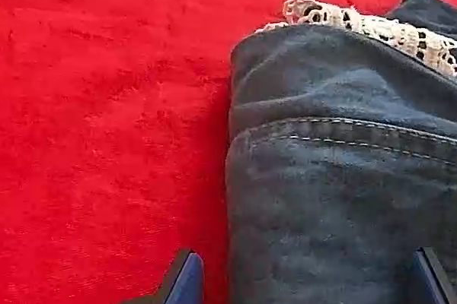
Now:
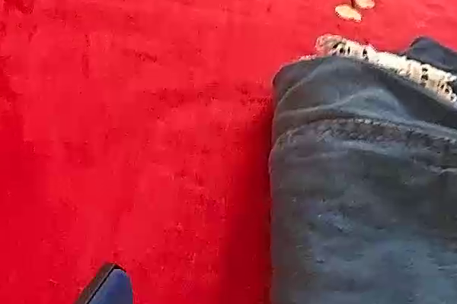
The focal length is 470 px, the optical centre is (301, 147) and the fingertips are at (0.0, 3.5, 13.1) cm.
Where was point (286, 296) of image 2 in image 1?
out of view
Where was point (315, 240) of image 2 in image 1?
[281, 291]
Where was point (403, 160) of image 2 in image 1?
[394, 176]
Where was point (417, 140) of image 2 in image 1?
[414, 146]
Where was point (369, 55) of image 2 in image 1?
[351, 20]
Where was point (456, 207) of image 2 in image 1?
out of view
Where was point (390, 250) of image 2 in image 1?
[376, 294]
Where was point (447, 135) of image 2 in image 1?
[454, 137]
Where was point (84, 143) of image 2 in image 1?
[8, 151]
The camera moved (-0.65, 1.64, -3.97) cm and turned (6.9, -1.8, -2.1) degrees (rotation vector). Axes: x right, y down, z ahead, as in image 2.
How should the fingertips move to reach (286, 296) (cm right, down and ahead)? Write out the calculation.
Same point in image 1: out of view, so can't triangulate
Depth by eye ≈ 13.6 cm
Right of the camera ≈ -0.5 cm
Down from the camera ≈ 4.5 cm
From the fingertips = (right, down, depth) − fingertips = (-0.5, 4.5, 13.6) − (0.0, 3.5, 13.1) = (-0.5, 1.0, 0.5) cm
Between the fingers? maybe
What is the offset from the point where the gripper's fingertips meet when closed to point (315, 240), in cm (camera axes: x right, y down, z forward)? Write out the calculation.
Same point in image 1: (281, 291)
Lens distortion: small
Corrected for the turn = (281, 291) rotated by (-6.9, 1.8, 2.1) degrees = (289, 355)
Shift in y = 355 − 240 = 115 px
Pixels from centre = 355 − 147 = 208 px
Depth = (focal length × move down − pixels from centre × move ahead) / shift = (470 × 1.64 − 208 × (-3.97)) / 115 = (770.8 − (-825.76)) / 115 = 1596.56 / 115 = 13.9 cm
Right of the camera = (x − centre x) × depth / focal length = (315 − 301) × 13.9 / 470 = 0.4 cm
Down from the camera = (y − centre y) × depth / focal length = (240 − 147) × 13.9 / 470 = 2.8 cm
From the fingertips = (right, down, depth) − fingertips = (0.4, 2.8, 13.9) − (0.0, 3.5, 13.1) = (0.4, -0.7, 0.8) cm
Between the fingers? maybe
